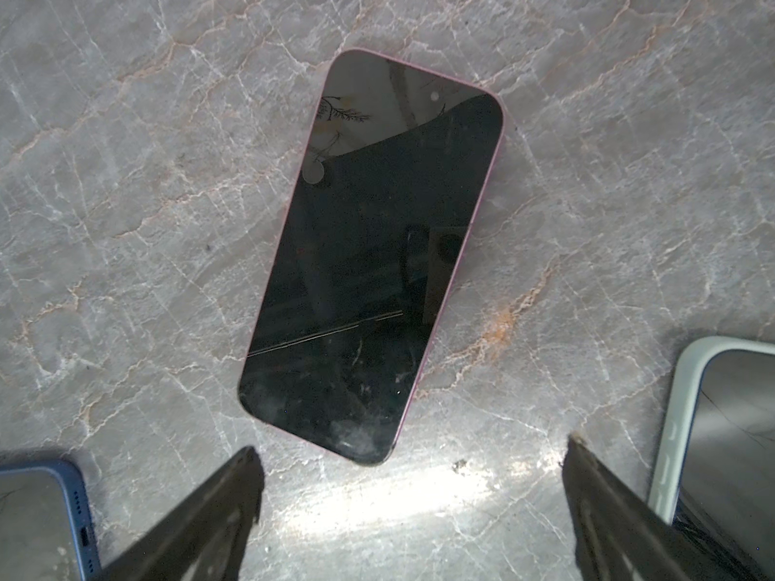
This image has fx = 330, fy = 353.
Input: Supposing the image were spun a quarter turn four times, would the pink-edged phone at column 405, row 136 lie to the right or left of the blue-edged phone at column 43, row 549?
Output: right
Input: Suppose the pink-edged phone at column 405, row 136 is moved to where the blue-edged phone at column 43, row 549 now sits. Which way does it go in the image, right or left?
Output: left
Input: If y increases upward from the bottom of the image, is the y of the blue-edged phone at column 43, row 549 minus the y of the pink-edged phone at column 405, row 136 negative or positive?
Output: negative
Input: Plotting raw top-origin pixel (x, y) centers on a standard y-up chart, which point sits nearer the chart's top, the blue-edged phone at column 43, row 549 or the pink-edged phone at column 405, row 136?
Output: the blue-edged phone
